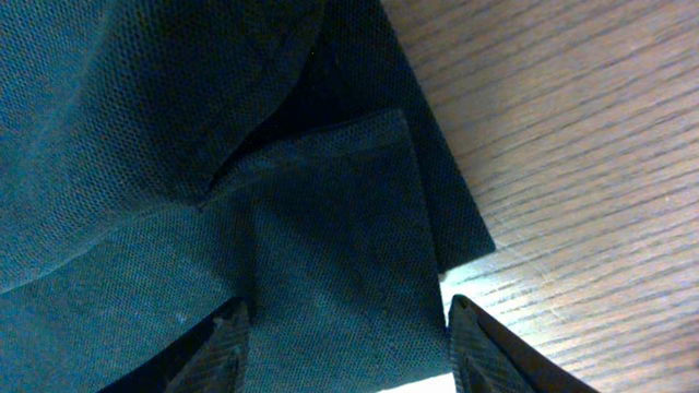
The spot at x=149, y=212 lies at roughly 0.09 m from the camera.
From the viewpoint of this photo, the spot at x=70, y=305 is 0.11 m away.
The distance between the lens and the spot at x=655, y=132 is 0.09 m.
